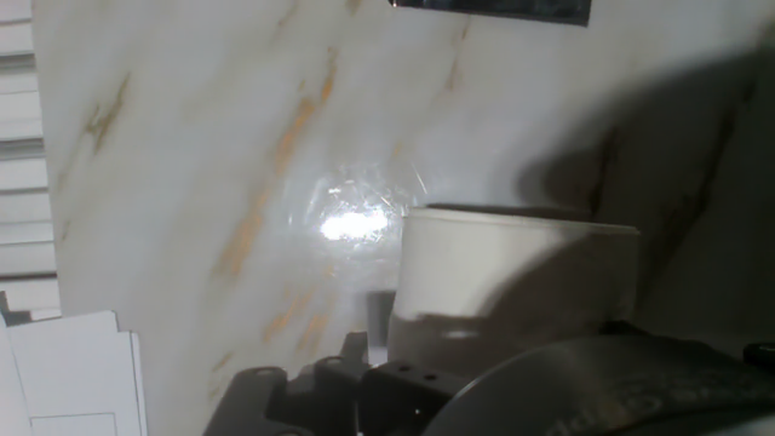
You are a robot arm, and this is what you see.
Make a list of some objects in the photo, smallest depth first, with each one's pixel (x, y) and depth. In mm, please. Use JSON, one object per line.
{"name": "white paper sheet", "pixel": [102, 323], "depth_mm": 289}
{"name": "white paper sheet", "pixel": [24, 81], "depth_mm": 290}
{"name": "white paper sheet", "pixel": [16, 38], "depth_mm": 290}
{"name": "white paper sheet", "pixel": [65, 372], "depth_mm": 290}
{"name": "white paper sheet", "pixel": [32, 206], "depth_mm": 291}
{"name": "white paper sheet", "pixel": [40, 231], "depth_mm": 291}
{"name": "white paper sheet", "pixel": [13, 412], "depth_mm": 291}
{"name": "white paper sheet", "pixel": [40, 293], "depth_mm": 292}
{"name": "white paper sheet", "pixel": [42, 314], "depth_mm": 292}
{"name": "white paper sheet", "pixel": [16, 259], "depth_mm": 292}

